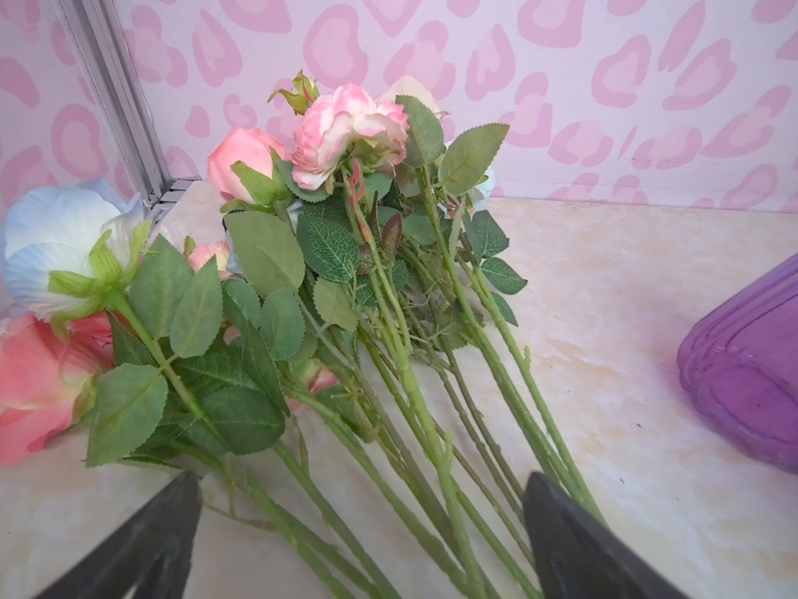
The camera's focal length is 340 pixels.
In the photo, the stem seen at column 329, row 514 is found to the left of the gripper.
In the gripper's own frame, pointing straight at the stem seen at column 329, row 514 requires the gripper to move down.
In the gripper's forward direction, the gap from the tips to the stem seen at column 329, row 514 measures 0.04 m.
